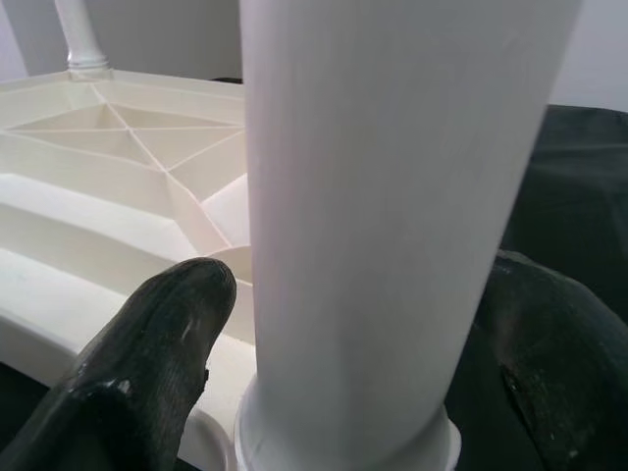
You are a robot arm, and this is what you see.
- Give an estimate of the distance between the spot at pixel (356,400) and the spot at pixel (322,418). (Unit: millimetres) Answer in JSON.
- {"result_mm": 8}
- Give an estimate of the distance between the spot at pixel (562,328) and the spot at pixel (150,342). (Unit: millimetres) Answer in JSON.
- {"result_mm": 65}
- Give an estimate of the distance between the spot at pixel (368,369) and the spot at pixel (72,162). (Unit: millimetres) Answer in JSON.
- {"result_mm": 250}
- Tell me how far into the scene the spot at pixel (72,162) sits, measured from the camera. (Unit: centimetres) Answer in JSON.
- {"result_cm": 24.5}
